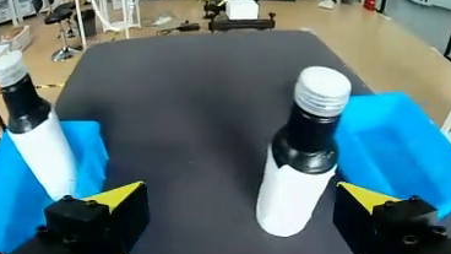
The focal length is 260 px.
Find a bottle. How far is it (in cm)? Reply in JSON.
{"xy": [300, 165], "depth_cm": 20.0}
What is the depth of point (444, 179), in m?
0.307
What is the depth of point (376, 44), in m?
2.768
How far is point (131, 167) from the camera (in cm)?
33.1
